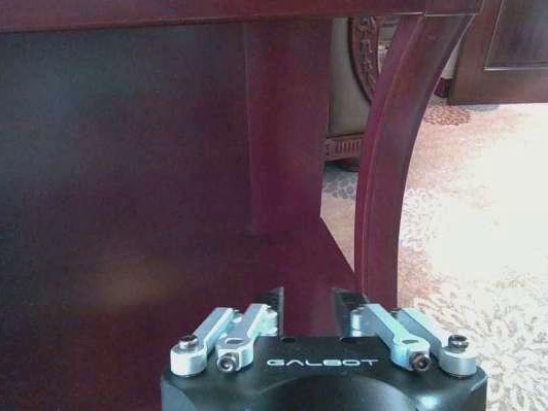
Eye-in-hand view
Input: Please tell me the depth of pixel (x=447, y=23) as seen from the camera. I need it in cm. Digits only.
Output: 42.1
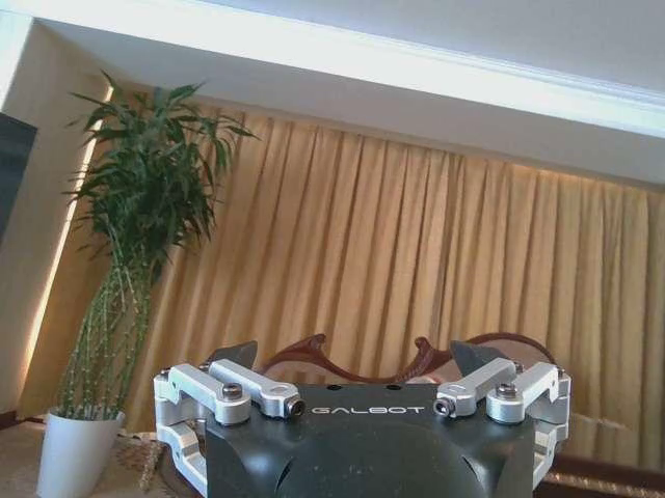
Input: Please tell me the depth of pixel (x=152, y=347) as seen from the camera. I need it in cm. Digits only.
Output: 260.5
